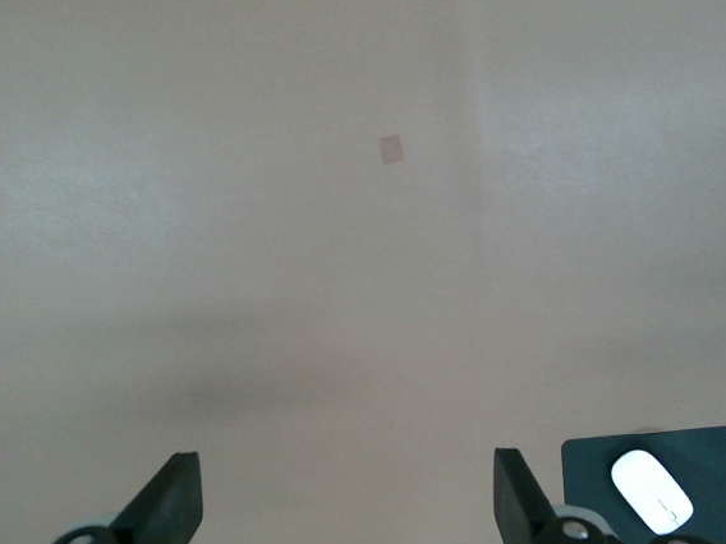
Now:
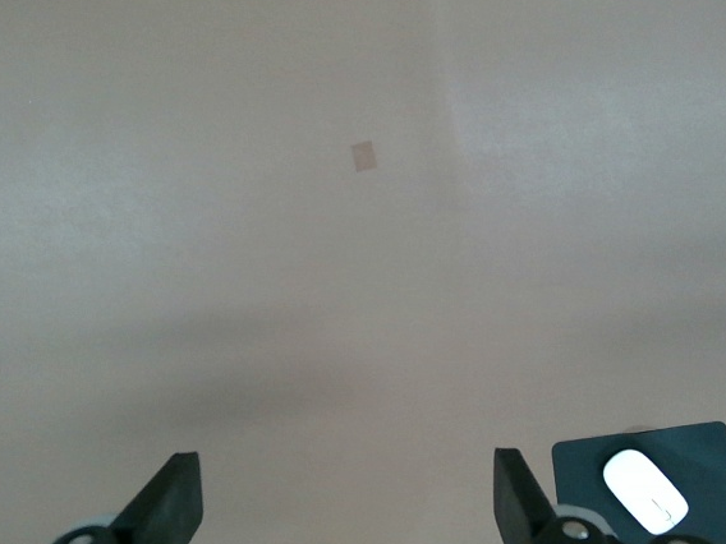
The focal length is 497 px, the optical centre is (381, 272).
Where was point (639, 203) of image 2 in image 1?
[659, 208]
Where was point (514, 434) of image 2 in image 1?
[520, 433]
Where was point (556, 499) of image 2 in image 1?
[563, 497]
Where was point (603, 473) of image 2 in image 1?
[611, 472]
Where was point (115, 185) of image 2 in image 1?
[144, 167]
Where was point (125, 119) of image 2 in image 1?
[157, 101]
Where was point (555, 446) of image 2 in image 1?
[564, 444]
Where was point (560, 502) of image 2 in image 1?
[565, 500]
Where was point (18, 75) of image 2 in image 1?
[53, 54]
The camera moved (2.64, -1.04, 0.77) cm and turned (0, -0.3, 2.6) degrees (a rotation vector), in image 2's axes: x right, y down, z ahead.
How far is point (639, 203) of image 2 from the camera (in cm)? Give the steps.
Match in image 1: (659, 208)
Lens distortion: small
With the camera's turn undone = (659, 208) rotated by (0, 0.3, -2.6) degrees = (659, 195)
Shift in x = 659 - 639 = 20 px
Pixels from centre = 659 - 381 = 278 px
Depth = (focal length × move right - pixels from centre × move ahead) / shift = (497 × 2.64 - 278 × 0.77) / 20 = (1312.08 - 214.06) / 20 = 1098.02 / 20 = 54.9 cm
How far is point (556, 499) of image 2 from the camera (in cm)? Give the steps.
Match in image 1: (563, 497)
Lens distortion: small
With the camera's turn undone = (563, 497) rotated by (0, 0.3, -2.6) degrees = (576, 489)
Shift in x = 576 - 556 = 20 px
Pixels from centre = 576 - 381 = 195 px
Depth = (focal length × move right - pixels from centre × move ahead) / shift = (497 × 2.64 - 195 × 0.77) / 20 = (1312.08 - 150.15) / 20 = 1161.93 / 20 = 58.1 cm
